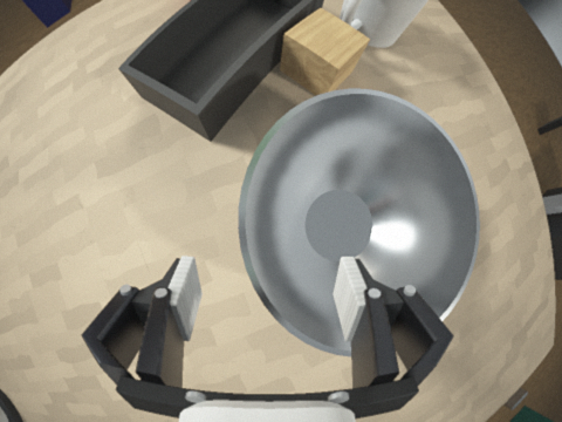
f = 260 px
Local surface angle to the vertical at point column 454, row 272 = 3 degrees
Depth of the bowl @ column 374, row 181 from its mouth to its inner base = 8 cm
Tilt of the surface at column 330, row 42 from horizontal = 0 degrees
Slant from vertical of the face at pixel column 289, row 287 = 30 degrees
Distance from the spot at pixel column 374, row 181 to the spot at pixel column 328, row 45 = 12 cm
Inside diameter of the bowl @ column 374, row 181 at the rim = 15 cm
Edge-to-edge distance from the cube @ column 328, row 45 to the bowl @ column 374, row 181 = 4 cm
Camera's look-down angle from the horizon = 83 degrees
